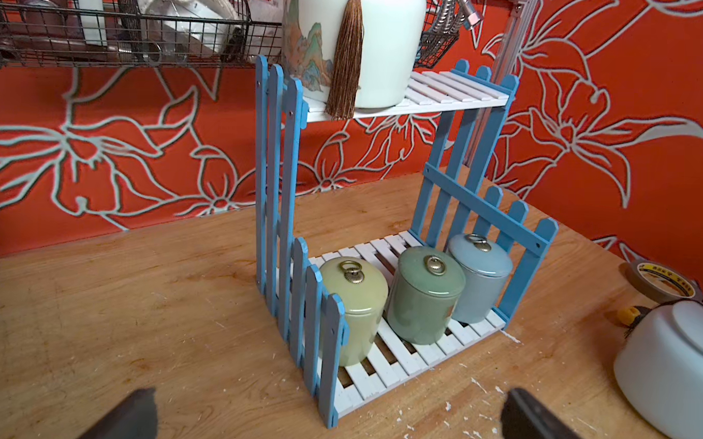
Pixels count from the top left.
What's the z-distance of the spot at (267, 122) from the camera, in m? 0.346m
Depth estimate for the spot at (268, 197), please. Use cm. 37.4cm
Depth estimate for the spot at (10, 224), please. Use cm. 45.8cm
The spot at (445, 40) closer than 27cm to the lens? Nope
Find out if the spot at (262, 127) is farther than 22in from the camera Nope
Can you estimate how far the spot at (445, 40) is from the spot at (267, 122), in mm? 328mm
